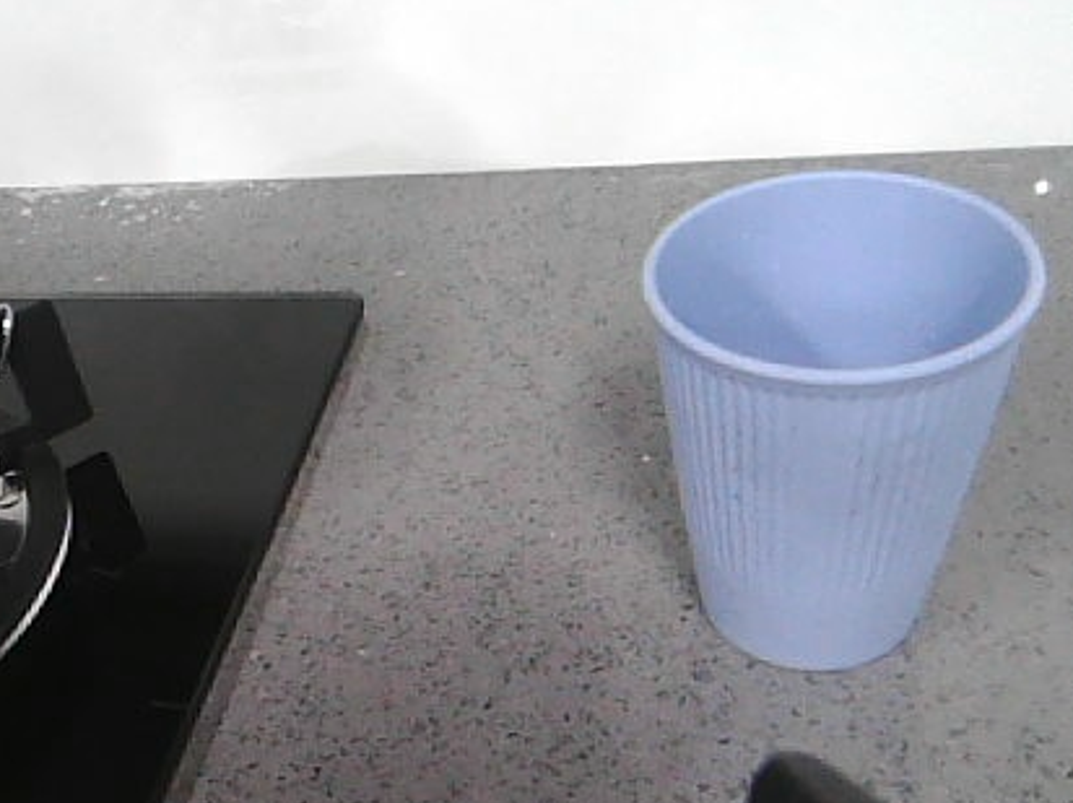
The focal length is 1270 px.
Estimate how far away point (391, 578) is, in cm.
38.2
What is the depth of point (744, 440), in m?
0.268
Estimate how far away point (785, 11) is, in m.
0.479
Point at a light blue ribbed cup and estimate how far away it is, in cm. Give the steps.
Location: (845, 310)
Edges: (713, 620), (883, 176)
Apparent size = sqrt((883 - 713)**2 + (620 - 176)**2) = 475 px
True size ~ 11.7 cm
Depth = focal length * true size / apparent size = 1270 * 11.7 / 475 = 31.3 cm
